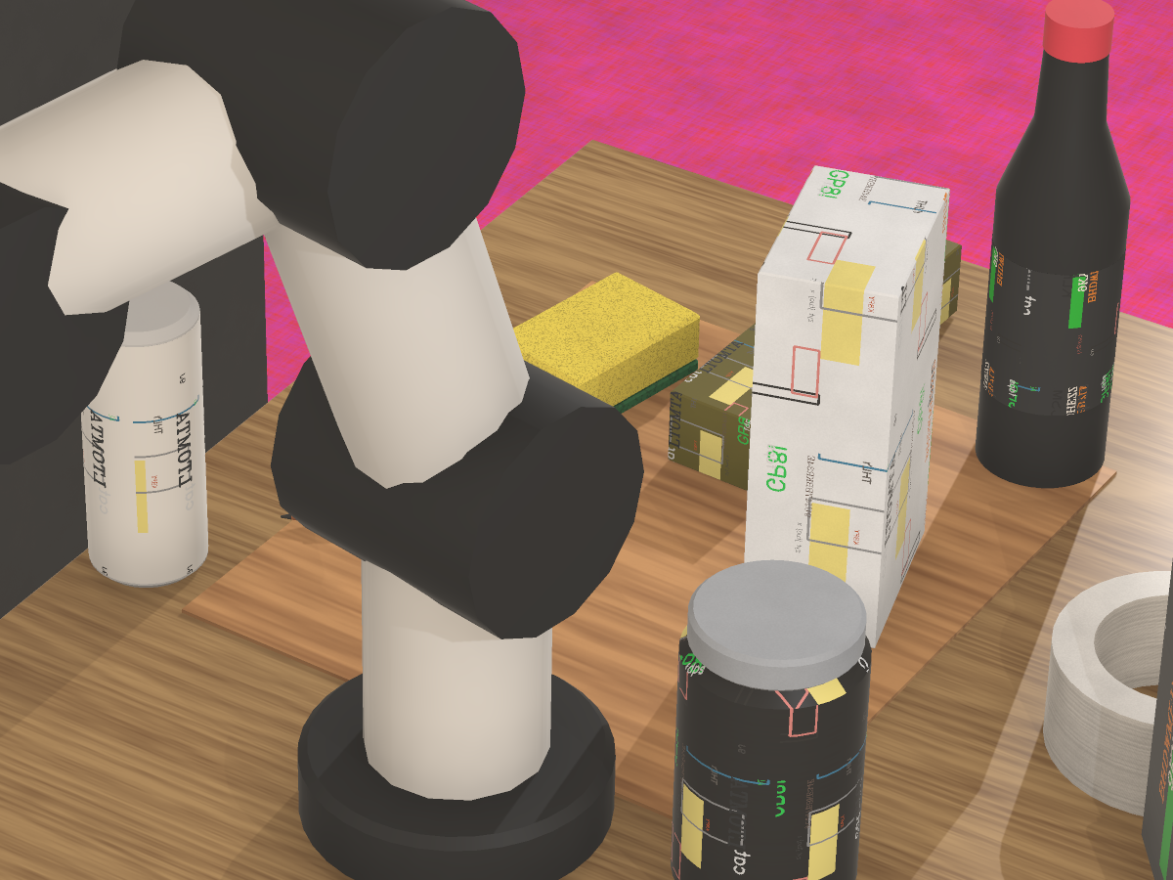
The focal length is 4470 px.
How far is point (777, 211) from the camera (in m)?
2.25
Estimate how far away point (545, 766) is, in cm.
181.2
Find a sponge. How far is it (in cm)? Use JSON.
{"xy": [614, 341], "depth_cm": 208.1}
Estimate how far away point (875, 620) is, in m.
1.93
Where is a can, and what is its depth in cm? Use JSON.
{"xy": [150, 448], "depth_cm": 192.5}
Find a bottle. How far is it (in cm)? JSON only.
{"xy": [1057, 268], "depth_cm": 197.8}
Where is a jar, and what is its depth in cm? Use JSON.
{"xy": [770, 726], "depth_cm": 172.1}
